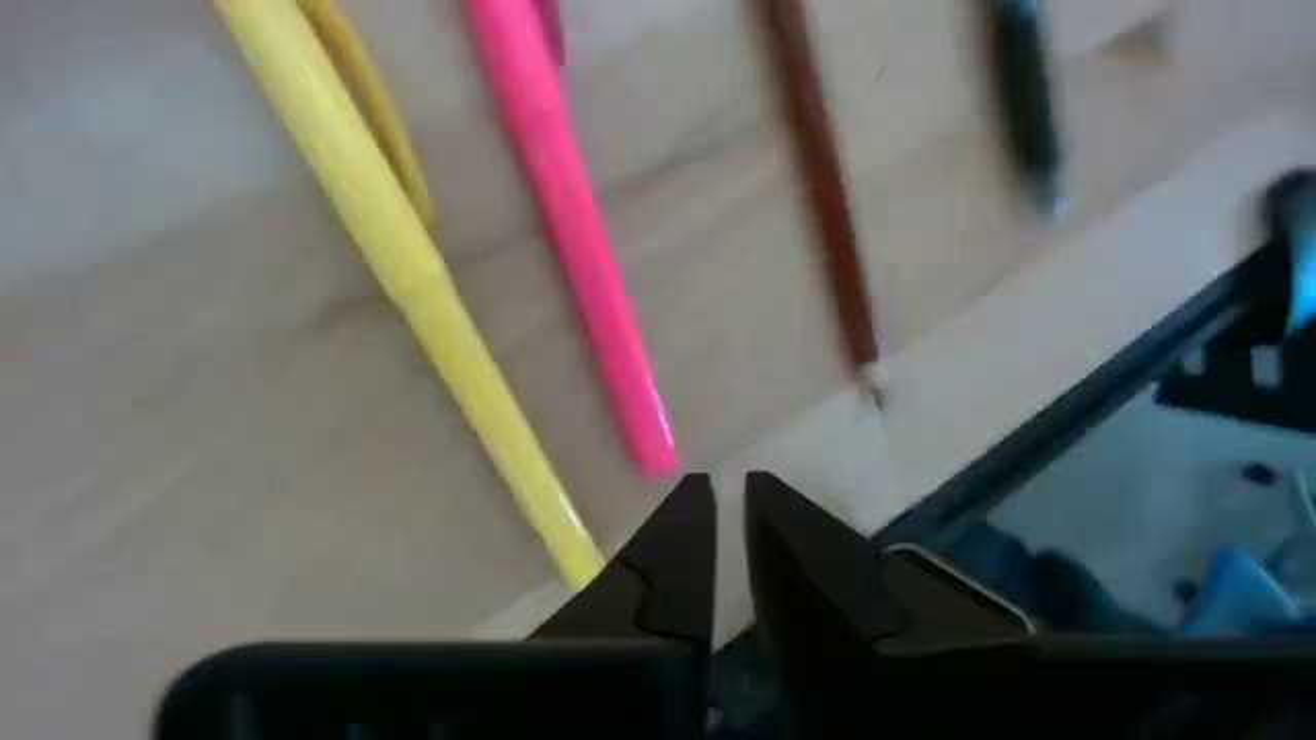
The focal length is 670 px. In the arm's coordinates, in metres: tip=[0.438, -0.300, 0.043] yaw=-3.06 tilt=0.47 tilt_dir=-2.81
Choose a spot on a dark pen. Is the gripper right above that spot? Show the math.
Dark pen: pixel (1025, 93)
Where the gripper would land: (639, 433)
Offset right in the image: about 0.111 m
Offset up in the image: about 0.075 m
Image right, in the arm's axes = (cos(yaw), sin(yaw)) = (cos(-3.06), sin(-3.06)) = (-0.997, -0.082)
Image up, in the arm's axes = (-sin(yaw), cos(yaw)) = (0.082, -0.997)
Move = offset right * image right + offset up * image up = 0.111 * (-0.997, -0.082) + 0.075 * (0.082, -0.997) = (-0.105, -0.084) m
Target = tip + move = (0.438, -0.300) + (-0.105, -0.084) = (0.333, -0.384) m
Distance to move = sqrt((-0.105)^2 + (-0.084)^2) = 0.134 m
Lined up (within 0.02 m)? 0.134 >= 0.02, so no
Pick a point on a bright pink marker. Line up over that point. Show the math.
Bright pink marker: pixel (570, 237)
Where the gripper would land: (639, 433)
Offset right in the image: about -0.014 m
Offset up in the image: about 0.040 m
Image right, in the arm's axes = (cos(yaw), sin(yaw)) = (cos(-3.06), sin(-3.06)) = (-0.997, -0.082)
Image up, in the arm's axes = (-sin(yaw), cos(yaw)) = (0.082, -0.997)
Move = offset right * image right + offset up * image up = -0.014 * (-0.997, -0.082) + 0.040 * (0.082, -0.997) = (0.017, -0.039) m
Target = tip + move = (0.438, -0.300) + (0.017, -0.039) = (0.455, -0.339) m
Distance to move = sqrt(0.017^2 + (-0.039)^2) = 0.043 m
Lined up before the move (within 0.02 m)? 0.043 >= 0.02, so no
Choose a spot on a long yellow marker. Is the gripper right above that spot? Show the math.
Long yellow marker: pixel (401, 268)
Where the gripper would land: (639, 433)
Offset right in the image: about -0.044 m
Offset up in the image: about 0.036 m
Image right, in the arm's axes = (cos(yaw), sin(yaw)) = (cos(-3.06), sin(-3.06)) = (-0.997, -0.082)
Image up, in the arm's axes = (-sin(yaw), cos(yaw)) = (0.082, -0.997)
Move = offset right * image right + offset up * image up = -0.044 * (-0.997, -0.082) + 0.036 * (0.082, -0.997) = (0.047, -0.032) m
Target = tip + move = (0.438, -0.300) + (0.047, -0.032) = (0.485, -0.332) m
Distance to move = sqrt(0.047^2 + (-0.032)^2) = 0.057 m
Lined up (within 0.02 m)? 0.057 >= 0.02, so no
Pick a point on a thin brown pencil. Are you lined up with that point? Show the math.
Thin brown pencil: pixel (823, 196)
Where the gripper would land: (639, 433)
Offset right in the image: about 0.048 m
Offset up in the image: about 0.049 m
Image right, in the arm's axes = (cos(yaw), sin(yaw)) = (cos(-3.06), sin(-3.06)) = (-0.997, -0.082)
Image up, in the arm's axes = (-sin(yaw), cos(yaw)) = (0.082, -0.997)
Move = offset right * image right + offset up * image up = 0.048 * (-0.997, -0.082) + 0.049 * (0.082, -0.997) = (-0.044, -0.053) m
Target = tip + move = (0.438, -0.300) + (-0.044, -0.053) = (0.394, -0.353) m
Distance to move = sqrt((-0.044)^2 + (-0.053)^2) = 0.069 m
Lined up (within 0.02 m)? 0.069 >= 0.02, so no
